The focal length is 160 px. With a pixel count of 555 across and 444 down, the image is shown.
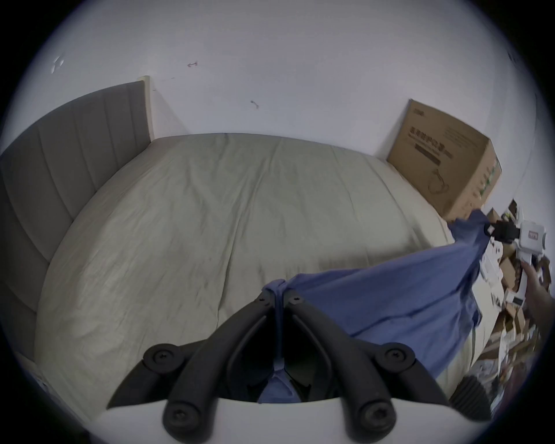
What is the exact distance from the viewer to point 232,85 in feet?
1.952

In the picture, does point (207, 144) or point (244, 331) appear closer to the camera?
point (244, 331)

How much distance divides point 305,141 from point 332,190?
1.545 ft

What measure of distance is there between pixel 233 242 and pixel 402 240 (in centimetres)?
42.2

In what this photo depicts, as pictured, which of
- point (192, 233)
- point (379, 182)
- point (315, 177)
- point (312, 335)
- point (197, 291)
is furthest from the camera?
point (379, 182)

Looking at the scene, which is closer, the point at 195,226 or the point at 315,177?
the point at 195,226

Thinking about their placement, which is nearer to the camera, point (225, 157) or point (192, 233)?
point (192, 233)

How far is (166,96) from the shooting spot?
0.550 metres

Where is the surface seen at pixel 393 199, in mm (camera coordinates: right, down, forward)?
(440, -89, 522)

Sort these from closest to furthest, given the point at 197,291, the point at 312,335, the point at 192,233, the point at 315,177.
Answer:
the point at 312,335 < the point at 197,291 < the point at 192,233 < the point at 315,177

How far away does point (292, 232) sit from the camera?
1.071 ft

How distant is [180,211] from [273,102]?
0.709 meters

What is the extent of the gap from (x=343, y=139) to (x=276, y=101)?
17.60 inches

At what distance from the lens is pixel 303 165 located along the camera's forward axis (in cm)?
56.5

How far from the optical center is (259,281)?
24.5cm

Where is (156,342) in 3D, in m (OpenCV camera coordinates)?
(-0.168, 0.167, 0.145)

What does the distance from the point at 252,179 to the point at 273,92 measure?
0.558m

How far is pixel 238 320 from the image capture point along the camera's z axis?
0.071m

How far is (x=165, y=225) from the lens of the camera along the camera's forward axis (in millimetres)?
291

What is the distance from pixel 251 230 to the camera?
0.315 meters

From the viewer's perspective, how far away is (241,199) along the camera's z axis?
37.7 cm

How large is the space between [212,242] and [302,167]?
0.408 metres

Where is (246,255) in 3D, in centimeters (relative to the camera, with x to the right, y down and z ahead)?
(-5.3, 5.6, 27.5)
